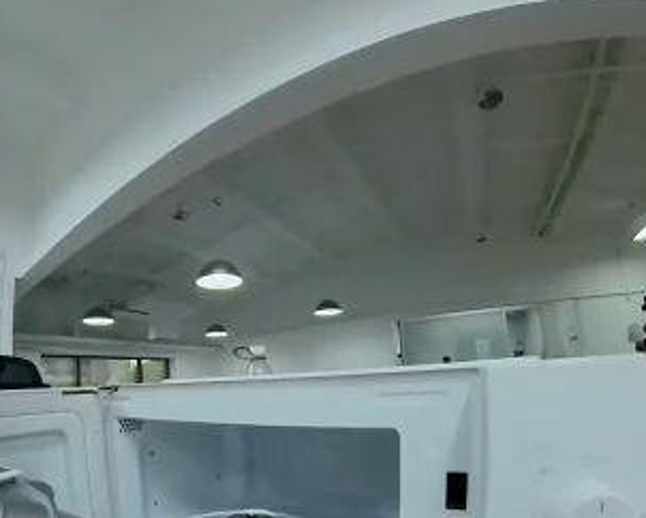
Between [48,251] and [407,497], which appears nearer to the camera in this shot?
[407,497]

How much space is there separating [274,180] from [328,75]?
270.2 cm

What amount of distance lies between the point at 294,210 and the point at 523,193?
3.18m

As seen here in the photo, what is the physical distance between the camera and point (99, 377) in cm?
487.3

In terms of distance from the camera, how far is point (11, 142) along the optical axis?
98.41 inches

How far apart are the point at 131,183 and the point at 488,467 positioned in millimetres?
1998

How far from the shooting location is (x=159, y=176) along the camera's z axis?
1.69m

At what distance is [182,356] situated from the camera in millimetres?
5576

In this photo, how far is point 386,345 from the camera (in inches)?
226.18

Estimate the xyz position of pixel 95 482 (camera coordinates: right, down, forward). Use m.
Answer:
(-0.220, 0.206, 0.211)

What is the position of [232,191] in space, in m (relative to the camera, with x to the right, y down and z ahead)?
(-1.054, -0.837, 3.890)

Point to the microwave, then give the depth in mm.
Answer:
(512, 452), 124 mm

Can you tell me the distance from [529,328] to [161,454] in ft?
20.95

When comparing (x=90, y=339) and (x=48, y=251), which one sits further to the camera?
(x=90, y=339)

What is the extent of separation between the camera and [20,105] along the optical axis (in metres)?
2.25

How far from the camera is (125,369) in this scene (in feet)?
17.29

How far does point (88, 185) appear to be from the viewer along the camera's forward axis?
78.03 inches

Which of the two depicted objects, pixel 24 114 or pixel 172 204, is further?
pixel 172 204
